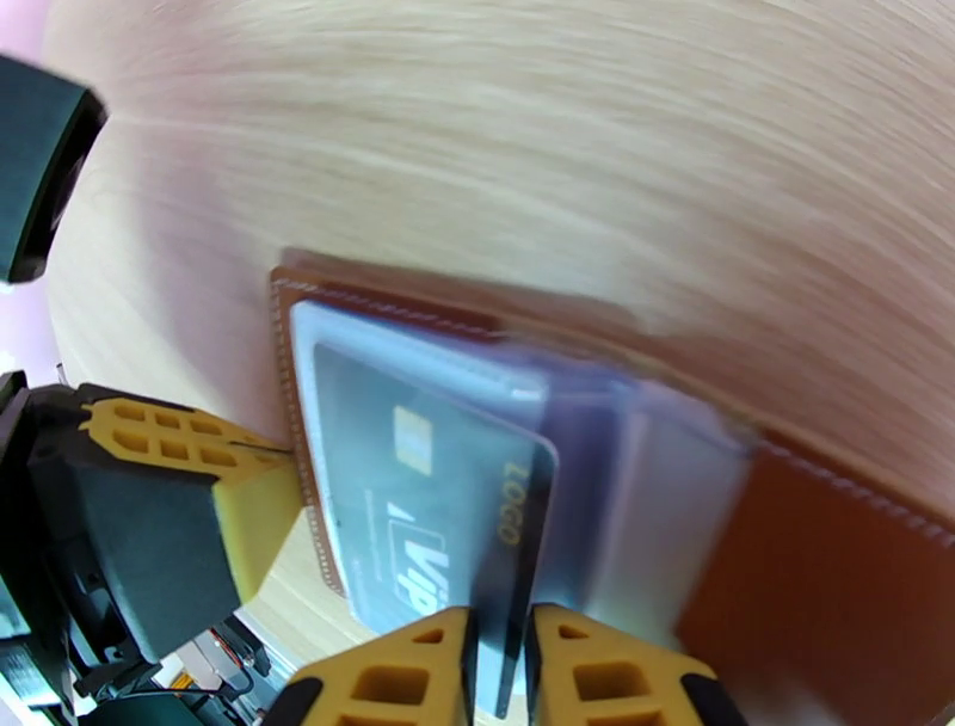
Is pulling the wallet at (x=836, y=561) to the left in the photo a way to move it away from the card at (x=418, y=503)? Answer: no
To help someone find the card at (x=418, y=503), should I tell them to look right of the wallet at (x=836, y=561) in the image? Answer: no
